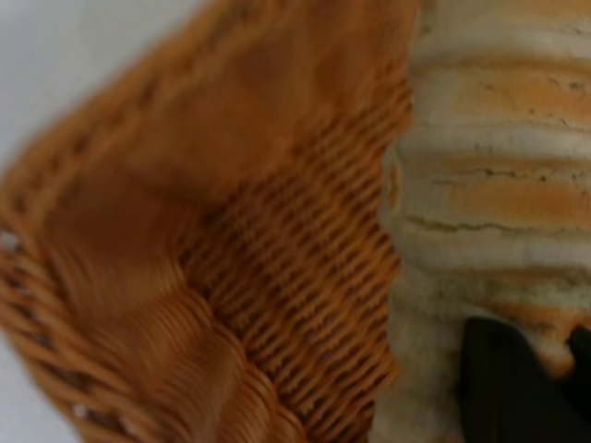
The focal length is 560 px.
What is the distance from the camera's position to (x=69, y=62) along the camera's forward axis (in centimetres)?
21.2

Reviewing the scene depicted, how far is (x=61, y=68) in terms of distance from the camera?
0.693 ft

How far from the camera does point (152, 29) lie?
214 mm

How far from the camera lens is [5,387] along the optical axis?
0.627 ft

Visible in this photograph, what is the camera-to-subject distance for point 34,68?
210mm

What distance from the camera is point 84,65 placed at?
0.212m

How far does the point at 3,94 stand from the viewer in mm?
206

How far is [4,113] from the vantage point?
20.6 centimetres
